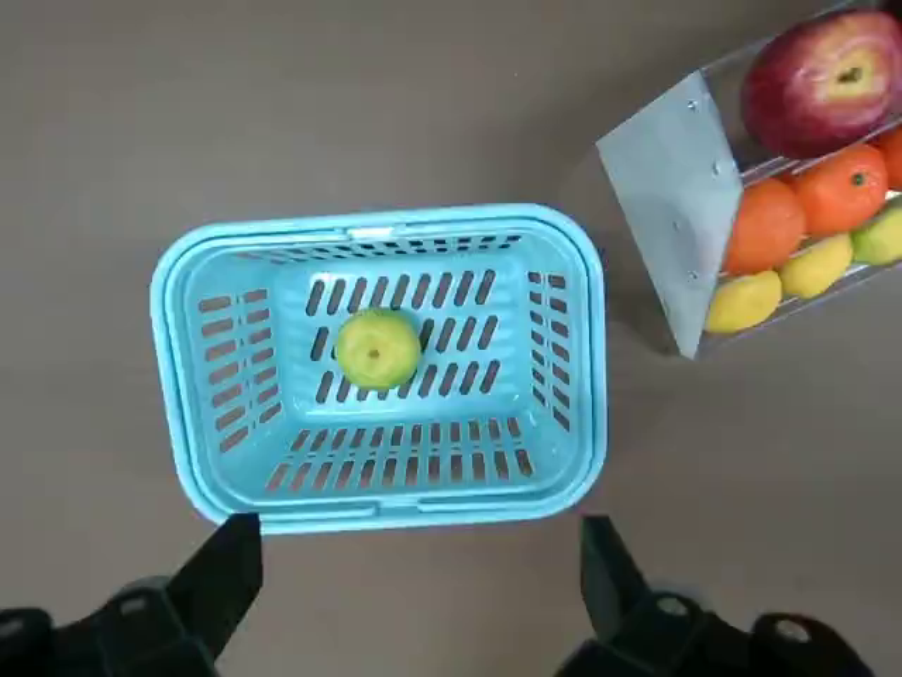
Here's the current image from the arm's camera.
Held at the same distance in front of a wrist camera, which would block less of the view, the blue basket at pixel (493, 436) or the green apple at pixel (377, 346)?

the green apple

If the blue basket at pixel (493, 436) were used as a stand-in for the size of the green apple, would that underestimate or overestimate the size of the green apple?

overestimate

